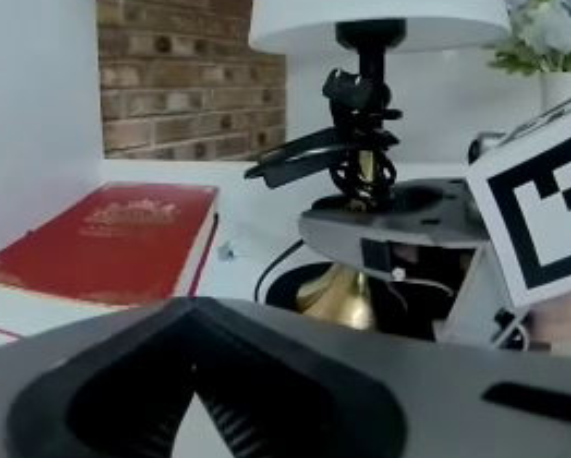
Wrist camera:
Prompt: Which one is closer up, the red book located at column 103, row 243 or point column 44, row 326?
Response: Point column 44, row 326.

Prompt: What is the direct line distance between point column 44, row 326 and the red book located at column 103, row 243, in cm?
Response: 9.4 cm.

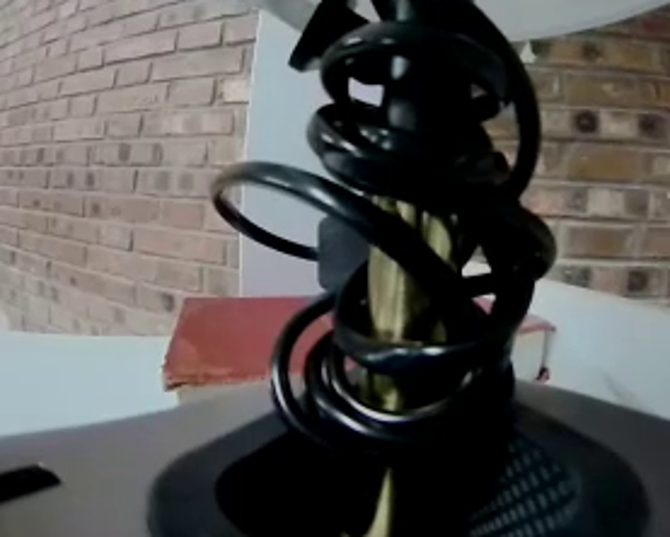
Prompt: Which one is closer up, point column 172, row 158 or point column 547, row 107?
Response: Point column 547, row 107.

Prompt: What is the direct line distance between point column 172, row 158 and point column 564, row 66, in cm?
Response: 71.7 cm.

